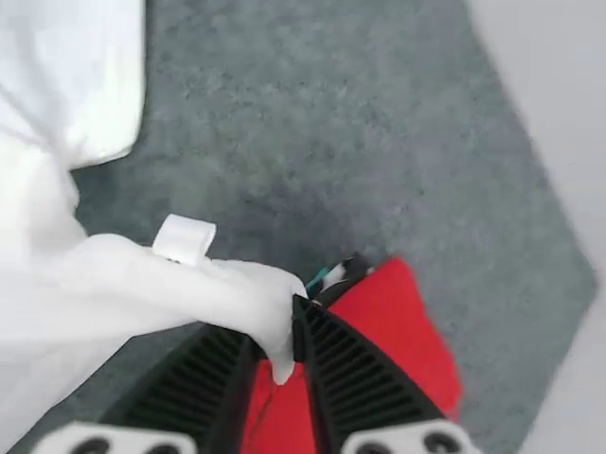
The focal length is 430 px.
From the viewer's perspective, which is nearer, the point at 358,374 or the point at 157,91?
the point at 358,374

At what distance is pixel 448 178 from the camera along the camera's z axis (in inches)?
14.33

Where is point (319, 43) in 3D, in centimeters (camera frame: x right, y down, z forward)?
(0.5, -12.0, 28.0)

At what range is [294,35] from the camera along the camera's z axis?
0.884 feet

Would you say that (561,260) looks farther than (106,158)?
Yes

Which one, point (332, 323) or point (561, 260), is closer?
point (332, 323)

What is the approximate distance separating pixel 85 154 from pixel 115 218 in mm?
34

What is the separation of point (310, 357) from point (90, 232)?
16.1cm

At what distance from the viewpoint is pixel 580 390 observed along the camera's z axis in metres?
0.474

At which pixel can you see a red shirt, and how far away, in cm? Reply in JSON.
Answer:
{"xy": [387, 322], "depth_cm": 25.3}

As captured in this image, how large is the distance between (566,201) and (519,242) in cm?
8.5

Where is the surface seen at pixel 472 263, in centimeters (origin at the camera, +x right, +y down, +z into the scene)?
(14.8, 3.3, 39.5)

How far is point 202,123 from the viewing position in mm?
242

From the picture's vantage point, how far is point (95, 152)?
0.700 feet

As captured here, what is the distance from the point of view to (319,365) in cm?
9.9

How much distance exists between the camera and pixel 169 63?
229 millimetres

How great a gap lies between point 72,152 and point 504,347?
0.420 m

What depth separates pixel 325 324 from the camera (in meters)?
0.113

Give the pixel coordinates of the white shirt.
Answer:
[57, 285]
